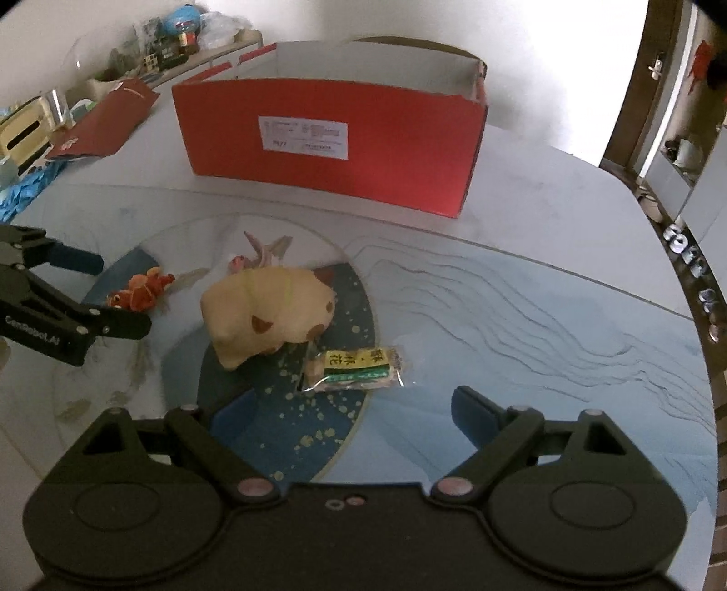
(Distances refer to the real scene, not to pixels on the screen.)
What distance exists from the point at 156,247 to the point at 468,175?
0.267 m

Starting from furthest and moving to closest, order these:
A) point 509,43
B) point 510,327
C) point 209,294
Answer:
point 509,43 → point 510,327 → point 209,294

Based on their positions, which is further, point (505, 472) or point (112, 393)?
point (112, 393)

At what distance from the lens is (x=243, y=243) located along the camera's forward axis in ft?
0.840

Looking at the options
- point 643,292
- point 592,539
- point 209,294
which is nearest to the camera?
point 592,539

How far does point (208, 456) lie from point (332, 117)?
0.806ft

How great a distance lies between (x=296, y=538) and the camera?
0.043m

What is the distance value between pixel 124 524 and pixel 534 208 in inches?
14.49

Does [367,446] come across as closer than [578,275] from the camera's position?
Yes

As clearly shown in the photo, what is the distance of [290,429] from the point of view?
171 millimetres

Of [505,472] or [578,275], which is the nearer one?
[505,472]

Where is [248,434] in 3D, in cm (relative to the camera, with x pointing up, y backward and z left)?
(-6.7, -16.8, 5.8)

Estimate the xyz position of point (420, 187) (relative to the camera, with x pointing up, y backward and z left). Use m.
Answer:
(0.101, -0.262, -0.053)

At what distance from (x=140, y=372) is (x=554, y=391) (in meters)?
0.267

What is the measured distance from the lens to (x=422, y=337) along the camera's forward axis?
20.7 centimetres

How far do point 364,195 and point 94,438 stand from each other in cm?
27.3

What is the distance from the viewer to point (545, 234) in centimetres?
27.3

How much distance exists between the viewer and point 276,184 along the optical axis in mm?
306

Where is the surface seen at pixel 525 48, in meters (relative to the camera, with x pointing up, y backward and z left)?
(0.825, -0.727, -0.535)

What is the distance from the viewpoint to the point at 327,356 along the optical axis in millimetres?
178

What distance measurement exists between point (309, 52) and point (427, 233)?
1.058 feet

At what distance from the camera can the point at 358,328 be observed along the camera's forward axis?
0.692 feet

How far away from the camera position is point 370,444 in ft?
0.549
